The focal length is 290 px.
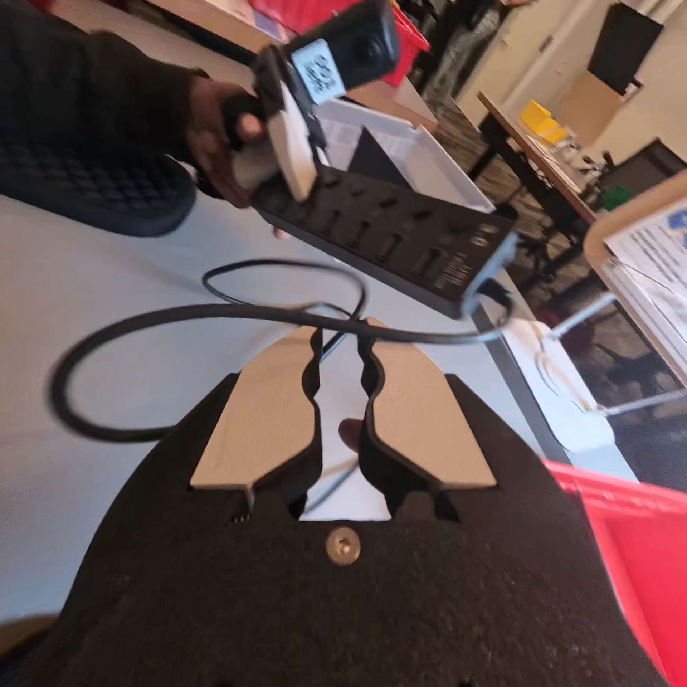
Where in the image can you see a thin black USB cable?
(282,266)

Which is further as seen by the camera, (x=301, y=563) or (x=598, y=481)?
(x=598, y=481)

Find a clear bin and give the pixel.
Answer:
(427, 160)

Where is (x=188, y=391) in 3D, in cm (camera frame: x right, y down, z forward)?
(-12.4, 3.9, 23.0)

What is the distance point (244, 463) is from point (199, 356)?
208 millimetres

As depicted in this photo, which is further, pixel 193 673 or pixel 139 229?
pixel 139 229

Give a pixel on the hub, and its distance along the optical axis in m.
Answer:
(390,238), 0.149 m

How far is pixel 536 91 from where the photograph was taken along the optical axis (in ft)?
12.932

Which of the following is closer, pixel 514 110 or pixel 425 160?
pixel 425 160

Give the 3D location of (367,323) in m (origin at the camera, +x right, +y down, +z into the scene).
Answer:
(0.010, -0.008, 0.116)

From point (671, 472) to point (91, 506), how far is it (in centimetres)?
235.2

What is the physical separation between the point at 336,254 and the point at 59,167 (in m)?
0.281

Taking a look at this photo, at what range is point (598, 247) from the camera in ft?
1.310

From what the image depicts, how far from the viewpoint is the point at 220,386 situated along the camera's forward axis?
0.089m

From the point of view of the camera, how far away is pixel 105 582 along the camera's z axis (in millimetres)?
48

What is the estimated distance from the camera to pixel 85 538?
0.167 meters

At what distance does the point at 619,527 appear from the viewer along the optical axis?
34.7 centimetres

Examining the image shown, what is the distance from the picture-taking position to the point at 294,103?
0.658 feet

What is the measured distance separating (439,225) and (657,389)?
2.937 m

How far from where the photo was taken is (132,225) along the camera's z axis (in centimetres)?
26.9
